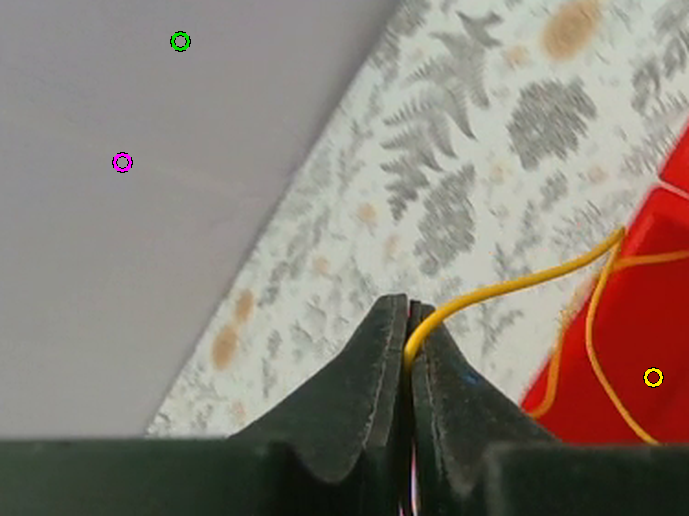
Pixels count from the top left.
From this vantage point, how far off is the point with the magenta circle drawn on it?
0.552 m
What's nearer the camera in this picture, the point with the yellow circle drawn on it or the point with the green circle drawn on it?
the point with the yellow circle drawn on it
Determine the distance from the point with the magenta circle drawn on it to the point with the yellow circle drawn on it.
0.410 m
